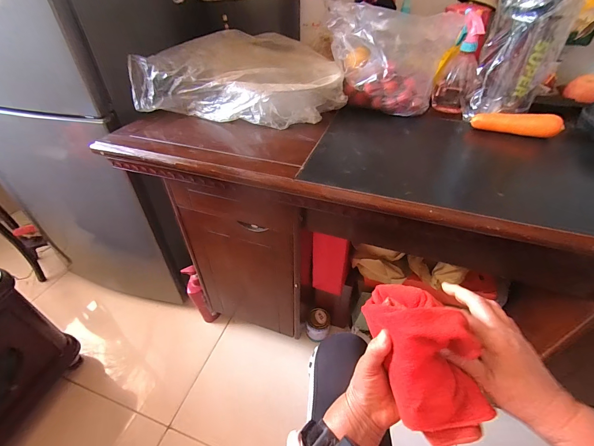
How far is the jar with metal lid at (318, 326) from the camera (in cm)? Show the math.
Opposite edges: (318, 307), (318, 341)
Real size ~ 12.1 cm
Size in pixels = 341 - 307 = 34 px
Focal length ~ 290 px
Distance = focal length * real size / size in pixels = 290 * 12.1 / 34 = 103.2 cm
